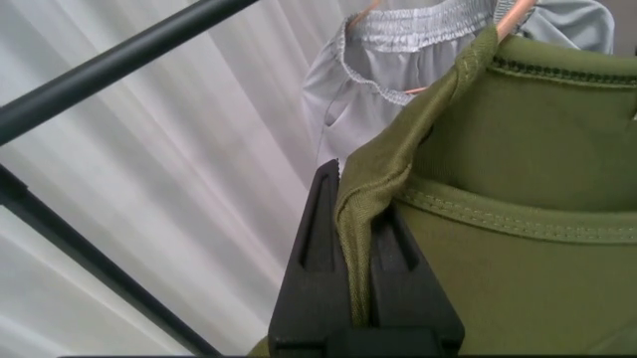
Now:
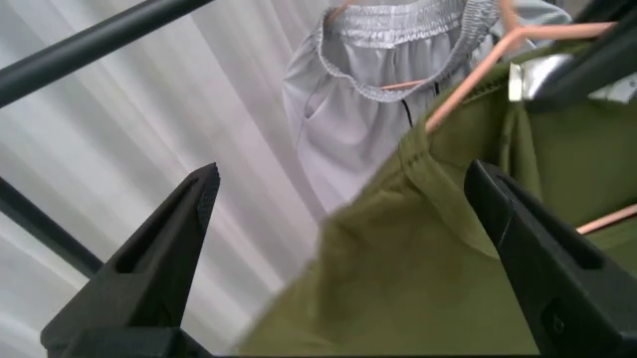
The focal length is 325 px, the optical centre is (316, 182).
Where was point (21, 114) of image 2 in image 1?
[45, 132]
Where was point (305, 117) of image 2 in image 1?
[325, 125]
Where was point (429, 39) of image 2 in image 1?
[455, 40]
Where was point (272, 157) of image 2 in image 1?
[288, 166]
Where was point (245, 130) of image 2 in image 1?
[261, 140]
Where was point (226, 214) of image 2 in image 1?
[244, 224]
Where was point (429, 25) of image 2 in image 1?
[454, 26]
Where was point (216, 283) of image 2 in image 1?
[235, 295]
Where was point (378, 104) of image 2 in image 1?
[402, 109]
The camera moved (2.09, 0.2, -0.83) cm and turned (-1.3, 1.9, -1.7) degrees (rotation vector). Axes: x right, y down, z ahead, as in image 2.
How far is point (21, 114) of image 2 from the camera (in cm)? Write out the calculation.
In image 1: (45, 132)
Lens distortion: small
With the camera's turn undone = (45, 132) rotated by (1.3, -1.9, 1.7) degrees = (27, 114)
Parallax in x = 27 − 21 = 6 px, too small to triangulate
Depth ≈ 74.8 cm
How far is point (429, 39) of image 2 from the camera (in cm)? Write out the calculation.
In image 1: (455, 40)
Lens distortion: small
With the camera's turn undone = (455, 40) rotated by (1.3, -1.9, 1.7) degrees = (448, 37)
Parallax in x = 448 − 429 = 19 px
Pixels from centre = 448 − 316 = 132 px
Depth = (focal length × move right − pixels from centre × move ahead) ÷ parallax = (325 × 2.09 − 132 × (-0.83)) ÷ 19 = (679.25 − (-109.56)) ÷ 19 = 788.81 ÷ 19 = 41.5 cm
